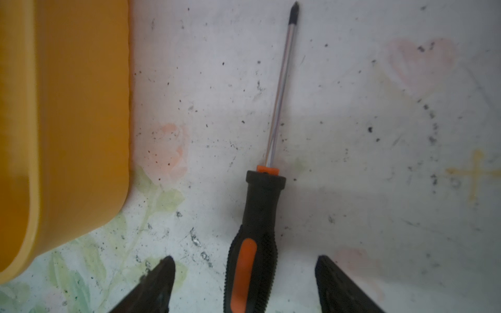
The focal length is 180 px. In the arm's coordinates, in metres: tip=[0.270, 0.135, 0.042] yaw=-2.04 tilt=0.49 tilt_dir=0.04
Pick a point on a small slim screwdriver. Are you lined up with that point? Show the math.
Small slim screwdriver: pixel (261, 205)
Spot straight below the gripper: (246, 256)
Offset right in the picture ≈ 0.007 m
Offset up in the picture ≈ 0.026 m
Picture right, in the arm's axes = (cos(yaw), sin(yaw)) = (cos(-2.04), sin(-2.04)) = (-0.452, -0.892)
Picture up, in the arm's axes = (-sin(yaw), cos(yaw)) = (0.892, -0.452)
Move = offset right * picture right + offset up * picture up = 0.007 * (-0.452, -0.892) + 0.026 * (0.892, -0.452) = (0.020, -0.018) m
Goal = tip + move = (0.270, 0.135) + (0.020, -0.018) = (0.290, 0.117) m
Distance to move = sqrt(0.020^2 + (-0.018)^2) = 0.027 m
Lined up (within 0.02 m)? 0.027 >= 0.02, so no
